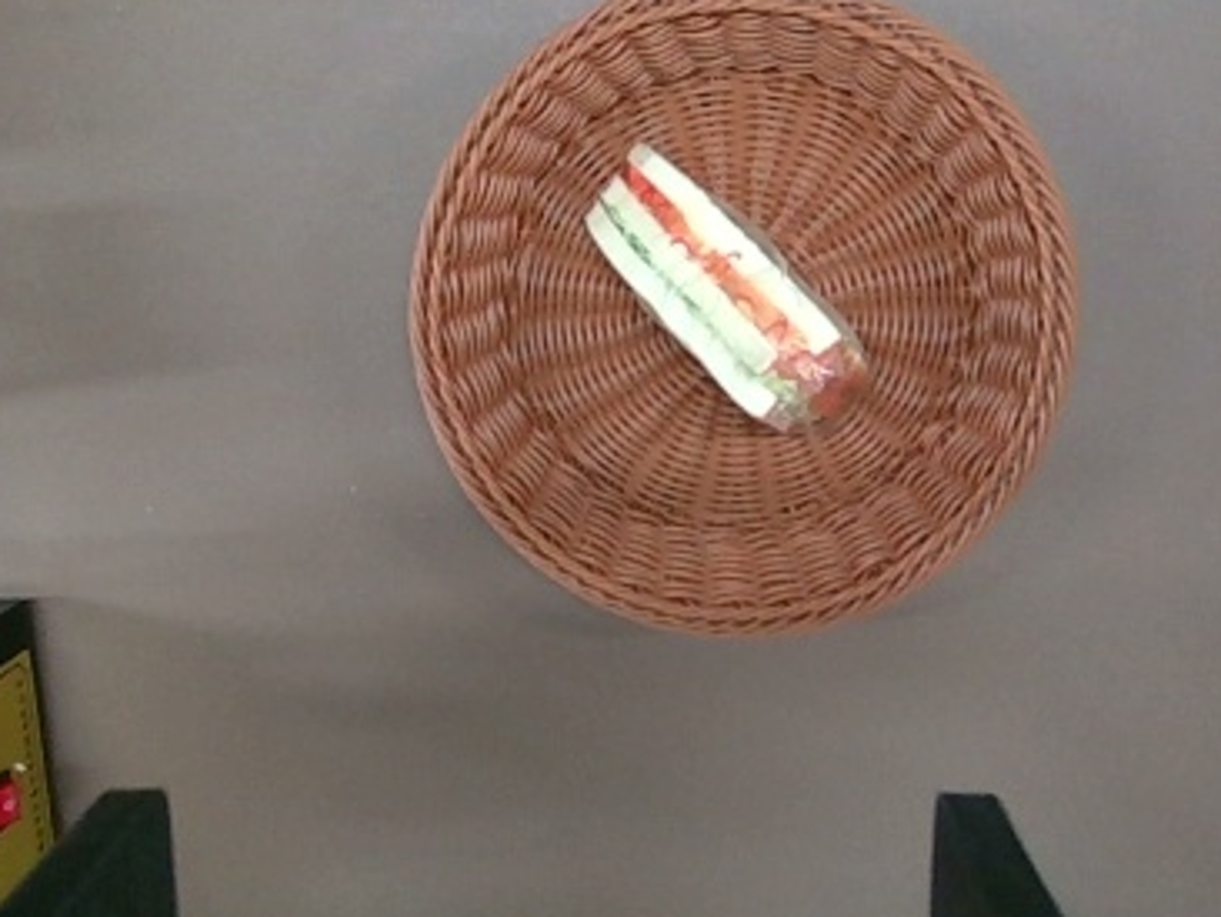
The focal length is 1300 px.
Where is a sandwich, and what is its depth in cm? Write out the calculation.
Position in the image: (725, 281)
Opposite edges: (671, 335), (768, 244)
Size in pixels = sqrt((768 - 671)^2 + (335 - 244)^2) = 133 px
Actual size: about 5.4 cm
Distance = focal length * actual size / size in pixels = 1300 * 5.4 / 133 = 52.8 cm
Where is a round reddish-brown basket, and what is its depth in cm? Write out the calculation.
Position in the image: (548, 485)
Opposite edges: (507, 541), (979, 69)
Size in pixels = sqrt((979 - 507)^2 + (541 - 69)^2) = 668 px
Actual size: about 29.3 cm
Distance = focal length * actual size / size in pixels = 1300 * 29.3 / 668 = 57.0 cm
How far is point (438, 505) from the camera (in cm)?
64.5
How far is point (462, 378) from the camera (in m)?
0.590
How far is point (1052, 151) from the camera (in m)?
0.612
